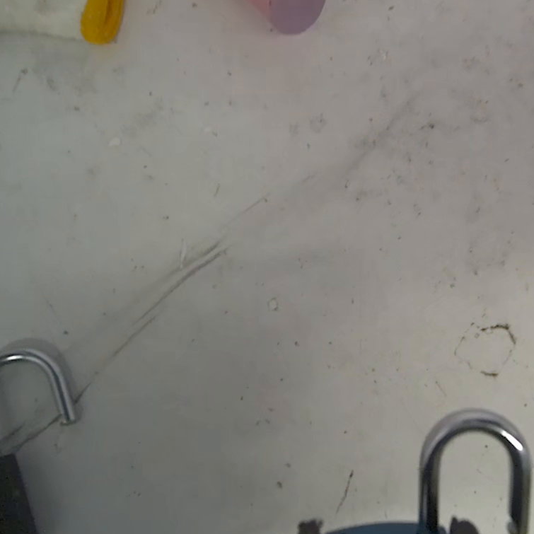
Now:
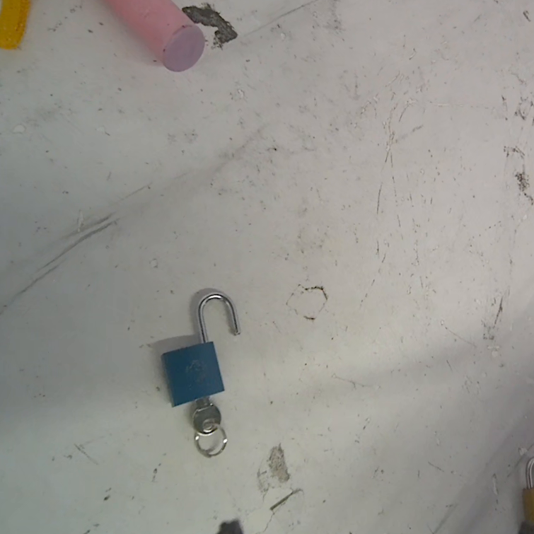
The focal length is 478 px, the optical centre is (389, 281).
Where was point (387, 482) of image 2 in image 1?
out of view
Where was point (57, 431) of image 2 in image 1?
out of view
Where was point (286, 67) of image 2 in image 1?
[444, 8]
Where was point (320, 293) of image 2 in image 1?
[504, 335]
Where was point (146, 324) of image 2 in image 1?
[263, 392]
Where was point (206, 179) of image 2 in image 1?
[340, 180]
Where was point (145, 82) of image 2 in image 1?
[260, 59]
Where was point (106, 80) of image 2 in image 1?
[214, 64]
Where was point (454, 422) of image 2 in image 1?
out of view
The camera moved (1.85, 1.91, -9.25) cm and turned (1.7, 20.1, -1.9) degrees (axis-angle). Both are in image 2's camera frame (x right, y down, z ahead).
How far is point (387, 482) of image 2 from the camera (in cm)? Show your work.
Same point in image 1: out of view, so can't triangulate
Depth ≈ 27.8 cm
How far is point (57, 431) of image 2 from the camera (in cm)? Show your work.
Same point in image 1: out of view, so can't triangulate
Depth ≈ 20.9 cm
